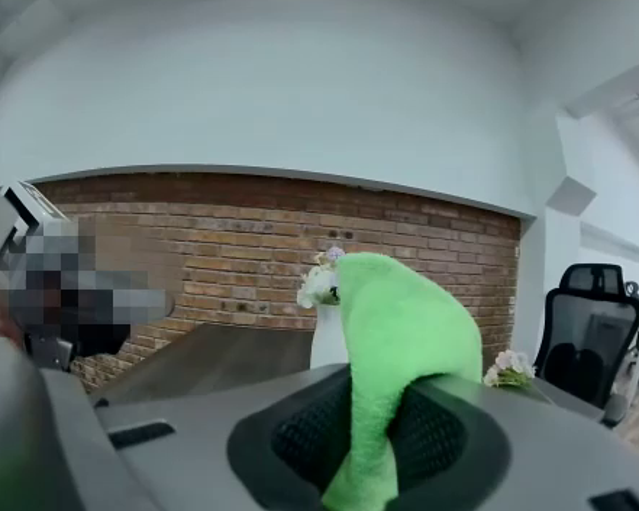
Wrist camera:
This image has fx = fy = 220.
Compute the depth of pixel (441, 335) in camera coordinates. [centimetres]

About 8 centimetres from the camera.

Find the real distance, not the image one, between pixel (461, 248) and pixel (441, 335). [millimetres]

Looks like 1134 millimetres.

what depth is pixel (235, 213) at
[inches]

It's about 39 inches away.

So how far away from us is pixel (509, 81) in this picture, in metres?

Somewhere near 0.86 metres.

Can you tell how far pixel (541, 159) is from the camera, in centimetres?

That's 78 centimetres.

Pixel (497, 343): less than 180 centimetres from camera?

Yes

